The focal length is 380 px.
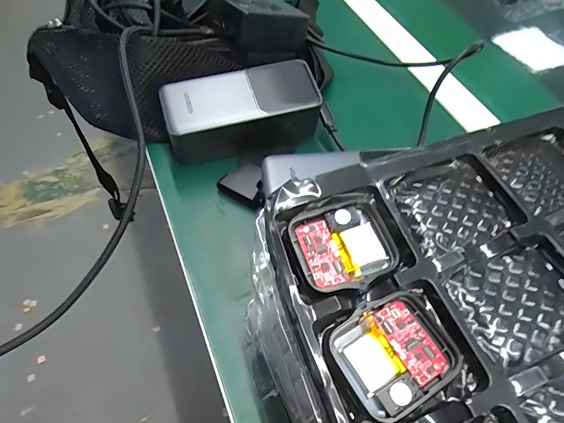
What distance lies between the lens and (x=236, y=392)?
24.3 centimetres

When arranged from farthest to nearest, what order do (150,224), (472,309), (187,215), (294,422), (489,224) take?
(150,224), (187,215), (294,422), (489,224), (472,309)

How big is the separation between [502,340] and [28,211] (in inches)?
46.89

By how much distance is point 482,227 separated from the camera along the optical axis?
0.179 meters

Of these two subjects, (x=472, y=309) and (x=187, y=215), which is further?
(x=187, y=215)

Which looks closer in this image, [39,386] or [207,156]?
[207,156]

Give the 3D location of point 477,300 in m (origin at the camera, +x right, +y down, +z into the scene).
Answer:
(0.081, 0.037, 0.160)

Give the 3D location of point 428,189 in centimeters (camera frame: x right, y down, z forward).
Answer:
(7.2, -1.1, 18.9)

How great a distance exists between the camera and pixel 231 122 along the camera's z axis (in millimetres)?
306

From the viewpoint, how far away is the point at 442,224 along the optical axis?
17.9 cm

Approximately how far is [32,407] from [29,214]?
1.627 feet

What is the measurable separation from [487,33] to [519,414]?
1.434m

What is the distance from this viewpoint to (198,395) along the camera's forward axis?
33.69 inches

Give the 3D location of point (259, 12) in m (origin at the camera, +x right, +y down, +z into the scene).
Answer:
(-0.021, -0.179, 0.345)

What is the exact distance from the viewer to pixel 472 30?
121.3cm

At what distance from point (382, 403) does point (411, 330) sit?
1.16 inches

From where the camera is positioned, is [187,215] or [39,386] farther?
[39,386]

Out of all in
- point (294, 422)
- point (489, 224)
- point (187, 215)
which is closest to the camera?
point (489, 224)

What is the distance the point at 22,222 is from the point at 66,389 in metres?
0.479

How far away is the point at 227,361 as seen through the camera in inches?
10.02

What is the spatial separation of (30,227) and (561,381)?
3.972 ft

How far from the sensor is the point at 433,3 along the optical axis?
3.985 ft

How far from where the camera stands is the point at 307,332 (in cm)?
14.6
